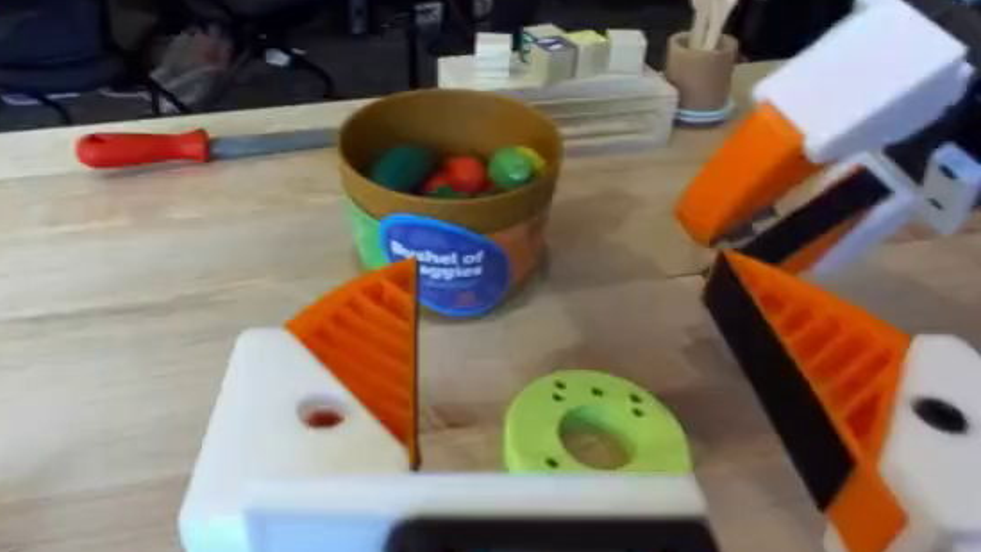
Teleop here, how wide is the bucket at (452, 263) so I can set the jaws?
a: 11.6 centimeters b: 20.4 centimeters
a
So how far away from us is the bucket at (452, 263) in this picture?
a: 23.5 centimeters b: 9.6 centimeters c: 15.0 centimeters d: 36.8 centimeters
d
